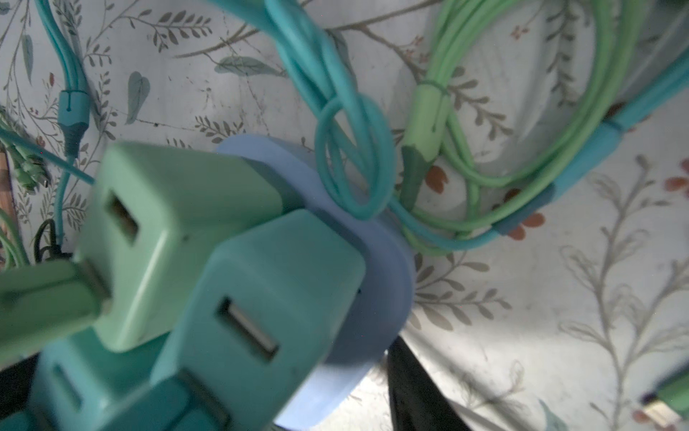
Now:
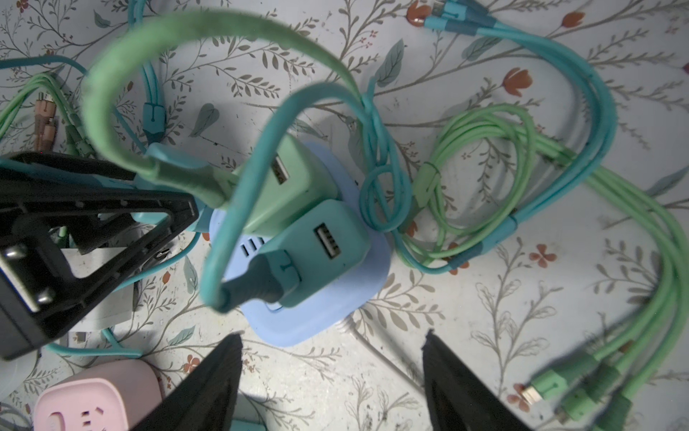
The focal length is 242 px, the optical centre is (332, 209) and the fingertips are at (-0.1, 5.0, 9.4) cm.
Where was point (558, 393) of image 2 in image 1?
out of view
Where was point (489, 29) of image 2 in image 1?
out of view
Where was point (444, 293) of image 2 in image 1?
[505, 270]
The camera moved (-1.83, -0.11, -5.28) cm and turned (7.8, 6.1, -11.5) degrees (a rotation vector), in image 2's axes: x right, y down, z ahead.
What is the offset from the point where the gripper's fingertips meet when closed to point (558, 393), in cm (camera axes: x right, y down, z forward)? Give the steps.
Match in image 1: out of view, so can't triangulate
Depth by eye ≈ 12.9 cm
Right of the camera ≈ 12.1 cm
Down from the camera ≈ 9.2 cm
From the fingertips = (right, down, depth) - fingertips = (12.1, 9.2, 12.9) - (-0.1, 5.0, 9.4) = (12.2, 4.2, 3.5) cm
Between the fingers? no
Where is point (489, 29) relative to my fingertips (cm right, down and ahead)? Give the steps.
Match in image 1: out of view, so can't triangulate
Depth by eye ≈ 14.2 cm
Right of the camera ≈ 9.3 cm
Down from the camera ≈ -10.0 cm
From the fingertips = (right, down, depth) - fingertips = (9.3, -10.0, 14.2) - (-0.1, 5.0, 9.4) = (9.4, -15.0, 4.8) cm
Between the fingers? no
